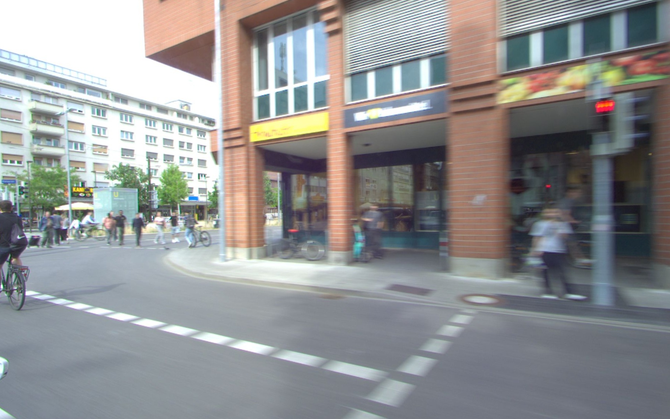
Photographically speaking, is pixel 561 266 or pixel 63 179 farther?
pixel 63 179

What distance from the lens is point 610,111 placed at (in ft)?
19.4

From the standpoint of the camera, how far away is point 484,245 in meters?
8.21

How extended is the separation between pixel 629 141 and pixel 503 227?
2.96 m

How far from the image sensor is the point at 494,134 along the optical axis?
26.7ft

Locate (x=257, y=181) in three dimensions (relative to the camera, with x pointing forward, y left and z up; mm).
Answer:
(12131, 2587, 886)

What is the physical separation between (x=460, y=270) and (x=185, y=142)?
2768 inches

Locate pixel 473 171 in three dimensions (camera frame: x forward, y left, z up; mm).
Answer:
(8334, -3148, 835)

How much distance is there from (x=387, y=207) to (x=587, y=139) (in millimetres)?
6505

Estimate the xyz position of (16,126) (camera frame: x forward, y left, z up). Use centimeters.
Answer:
(4738, 4170, 1049)

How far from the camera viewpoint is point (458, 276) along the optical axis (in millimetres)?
8467

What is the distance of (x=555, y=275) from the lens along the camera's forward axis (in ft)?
22.0

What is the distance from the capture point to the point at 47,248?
17575mm

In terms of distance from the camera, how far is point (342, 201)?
10318 millimetres

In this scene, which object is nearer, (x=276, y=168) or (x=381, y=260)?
(x=381, y=260)

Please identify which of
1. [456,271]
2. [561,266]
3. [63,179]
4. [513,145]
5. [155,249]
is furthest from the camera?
[63,179]

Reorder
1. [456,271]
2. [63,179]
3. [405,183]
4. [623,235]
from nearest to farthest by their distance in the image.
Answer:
[456,271]
[623,235]
[405,183]
[63,179]

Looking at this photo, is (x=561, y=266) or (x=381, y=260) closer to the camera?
(x=561, y=266)

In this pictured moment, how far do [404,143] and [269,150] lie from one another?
468cm

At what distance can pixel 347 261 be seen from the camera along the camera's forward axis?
10.3 m

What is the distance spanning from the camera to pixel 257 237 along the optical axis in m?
12.1

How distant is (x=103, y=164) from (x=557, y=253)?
64.7 meters

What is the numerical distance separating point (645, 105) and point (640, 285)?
3677 millimetres
